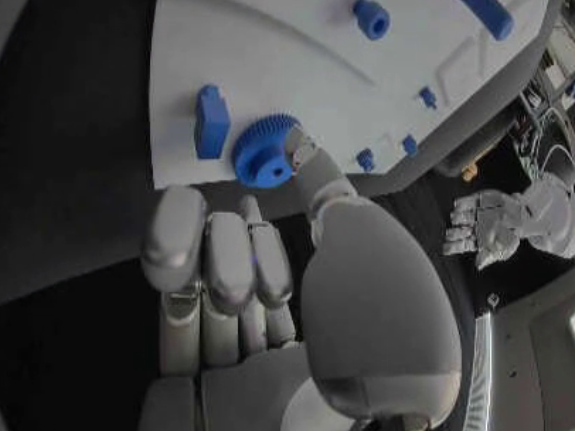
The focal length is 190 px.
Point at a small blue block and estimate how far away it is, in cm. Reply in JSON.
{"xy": [213, 124], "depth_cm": 7.4}
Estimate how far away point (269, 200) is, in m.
0.247
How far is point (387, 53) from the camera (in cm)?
10.0
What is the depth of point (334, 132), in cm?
17.3
